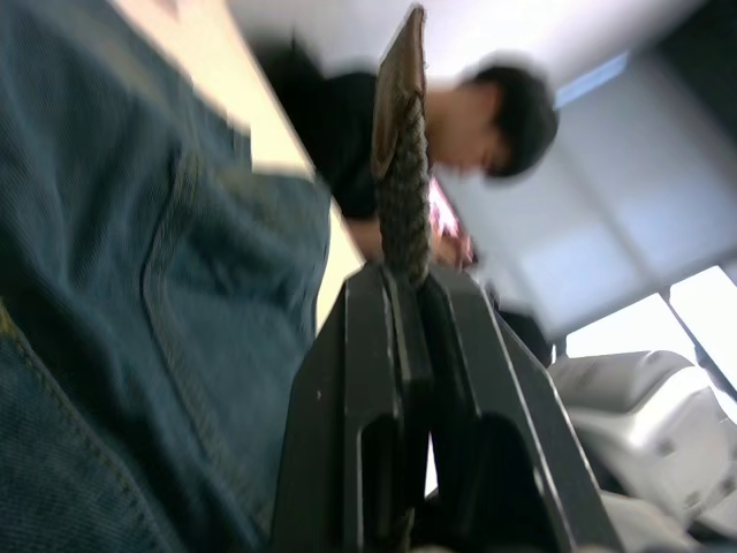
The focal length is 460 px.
- proximity winner pixel (199, 439) vs pixel (389, 289): Pixel (389, 289).
- dist pixel (286, 290) to pixel (389, 289): 0.222 m.
- pixel (38, 172) range from camera: 0.155 m.
- pixel (199, 439) → pixel (38, 172) length: 0.112 m.
- pixel (115, 184) depth value: 0.181 m.
- distance camera to pixel (38, 76): 0.166 m.
- pixel (200, 190)–pixel (38, 76) distance: 0.073 m.
- camera-nearest of pixel (286, 290) and pixel (200, 190): Pixel (200, 190).
